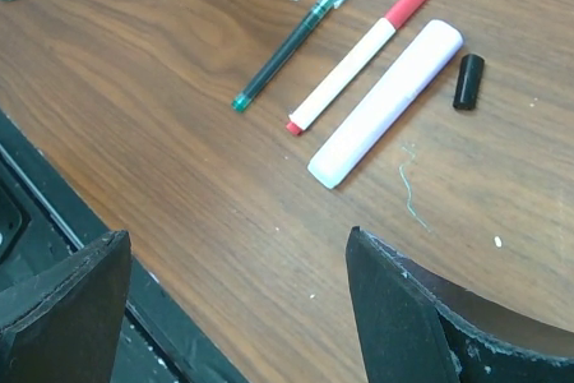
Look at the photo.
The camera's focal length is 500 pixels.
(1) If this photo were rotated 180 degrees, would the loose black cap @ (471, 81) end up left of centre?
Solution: yes
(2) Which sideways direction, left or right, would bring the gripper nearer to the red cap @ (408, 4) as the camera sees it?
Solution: right
